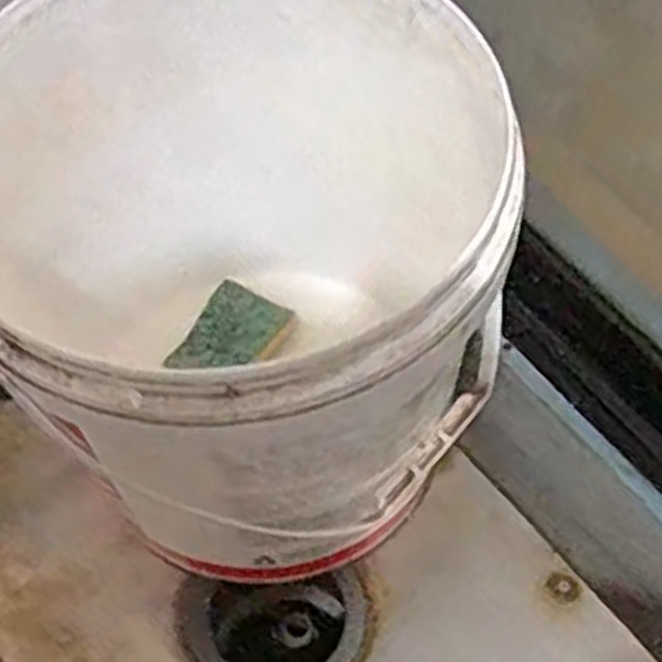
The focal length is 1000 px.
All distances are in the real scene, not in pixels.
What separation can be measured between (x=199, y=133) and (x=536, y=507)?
0.427 m

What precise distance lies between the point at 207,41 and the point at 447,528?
1.217 ft

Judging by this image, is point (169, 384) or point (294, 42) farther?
point (294, 42)

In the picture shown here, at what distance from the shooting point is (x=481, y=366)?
25.06 inches

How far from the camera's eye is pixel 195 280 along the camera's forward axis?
0.796 meters

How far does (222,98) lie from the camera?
27.10 inches

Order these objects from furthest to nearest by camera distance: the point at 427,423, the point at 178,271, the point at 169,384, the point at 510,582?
the point at 178,271 → the point at 510,582 → the point at 427,423 → the point at 169,384

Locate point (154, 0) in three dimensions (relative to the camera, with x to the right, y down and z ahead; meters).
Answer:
(-0.106, -0.197, 0.626)

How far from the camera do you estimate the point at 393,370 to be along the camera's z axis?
473 mm

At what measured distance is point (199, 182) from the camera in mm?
732

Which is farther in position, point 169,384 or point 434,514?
point 434,514

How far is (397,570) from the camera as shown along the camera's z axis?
0.708 meters

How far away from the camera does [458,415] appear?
0.629 m

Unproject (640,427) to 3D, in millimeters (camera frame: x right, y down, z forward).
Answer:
(233, 73, 743)

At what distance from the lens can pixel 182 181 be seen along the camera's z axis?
725 mm

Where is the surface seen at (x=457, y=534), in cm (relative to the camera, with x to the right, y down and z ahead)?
(9.3, 14.9, 71.7)

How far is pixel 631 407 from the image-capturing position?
2.435ft

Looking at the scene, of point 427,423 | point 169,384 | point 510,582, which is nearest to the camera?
point 169,384

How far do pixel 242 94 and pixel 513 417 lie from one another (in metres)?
0.357

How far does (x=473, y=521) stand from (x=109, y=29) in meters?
0.410

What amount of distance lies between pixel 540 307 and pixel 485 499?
0.495 feet

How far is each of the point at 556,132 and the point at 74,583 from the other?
0.452 meters

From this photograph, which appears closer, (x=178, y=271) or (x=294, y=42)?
(x=294, y=42)
